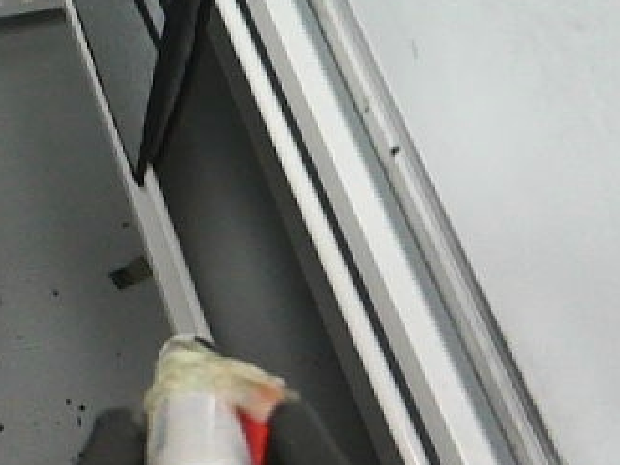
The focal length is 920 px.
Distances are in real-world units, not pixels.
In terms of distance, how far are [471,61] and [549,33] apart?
3.7 centimetres

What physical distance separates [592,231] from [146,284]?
96.0 centimetres

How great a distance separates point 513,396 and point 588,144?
0.097 metres

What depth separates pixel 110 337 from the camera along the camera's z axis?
1.135 metres

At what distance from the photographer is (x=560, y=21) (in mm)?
254

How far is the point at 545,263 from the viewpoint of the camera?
285mm

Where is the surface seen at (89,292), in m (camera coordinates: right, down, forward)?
(-0.279, 0.076, 1.151)

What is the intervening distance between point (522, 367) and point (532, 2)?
0.116 m

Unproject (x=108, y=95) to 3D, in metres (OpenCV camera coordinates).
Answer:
(-0.164, -0.112, 0.742)

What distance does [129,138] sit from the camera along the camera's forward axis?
716mm

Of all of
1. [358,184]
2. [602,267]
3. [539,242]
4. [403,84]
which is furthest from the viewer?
[358,184]

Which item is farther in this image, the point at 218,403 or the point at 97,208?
the point at 97,208

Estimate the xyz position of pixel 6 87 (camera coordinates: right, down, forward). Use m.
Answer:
(-0.414, -0.198, 1.231)

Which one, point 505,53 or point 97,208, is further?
point 97,208

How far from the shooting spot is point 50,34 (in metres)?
1.282

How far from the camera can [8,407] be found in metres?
1.063

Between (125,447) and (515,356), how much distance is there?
23.0 cm

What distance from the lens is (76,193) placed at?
1.200 metres

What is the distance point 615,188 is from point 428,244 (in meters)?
0.094

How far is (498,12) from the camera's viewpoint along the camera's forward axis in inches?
10.87

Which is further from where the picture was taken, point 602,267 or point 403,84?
point 403,84

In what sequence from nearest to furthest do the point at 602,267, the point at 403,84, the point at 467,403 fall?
the point at 602,267, the point at 403,84, the point at 467,403

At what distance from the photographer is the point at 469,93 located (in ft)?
0.978
